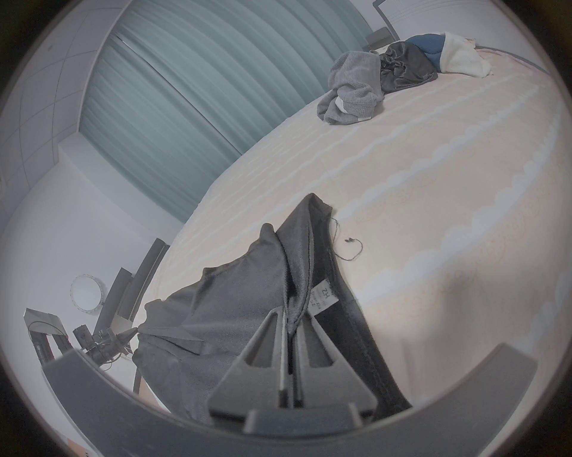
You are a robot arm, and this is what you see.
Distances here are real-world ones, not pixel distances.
The direct distance between point (160, 153) and point (322, 150) works out to 2000 mm.
Measured from the camera, the closer of point (219, 252) and point (160, 153) is point (219, 252).
In this image, the depth of point (197, 261) is roughly 343 mm.
